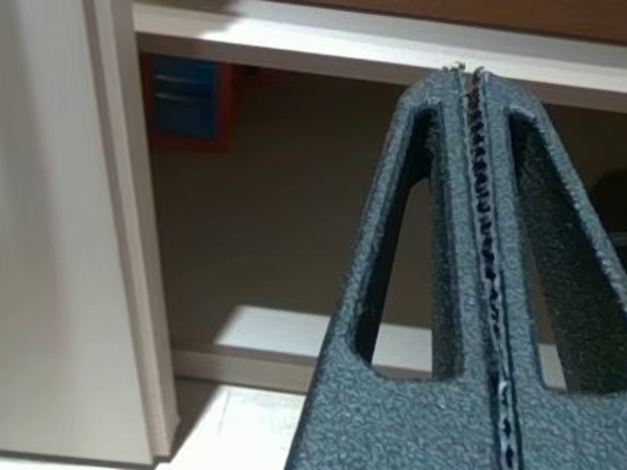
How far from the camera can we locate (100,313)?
742 mm

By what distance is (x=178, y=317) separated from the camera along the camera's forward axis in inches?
37.85

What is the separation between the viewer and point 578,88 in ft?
2.097

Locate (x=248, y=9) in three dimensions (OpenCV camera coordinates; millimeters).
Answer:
(-49, -167, 681)

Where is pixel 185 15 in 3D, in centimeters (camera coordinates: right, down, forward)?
(-9.4, -16.0, 67.1)

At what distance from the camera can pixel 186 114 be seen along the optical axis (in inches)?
43.07

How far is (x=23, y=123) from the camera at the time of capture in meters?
0.610

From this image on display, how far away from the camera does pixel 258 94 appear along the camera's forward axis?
116.8 centimetres

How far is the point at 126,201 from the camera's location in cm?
65.8

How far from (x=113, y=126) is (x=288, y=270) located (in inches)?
16.65

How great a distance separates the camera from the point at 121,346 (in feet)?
2.526

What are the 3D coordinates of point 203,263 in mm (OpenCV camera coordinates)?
(-118, 28, 1009)

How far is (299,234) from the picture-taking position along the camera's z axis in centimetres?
103.3

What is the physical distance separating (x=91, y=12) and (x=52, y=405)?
1.370 ft
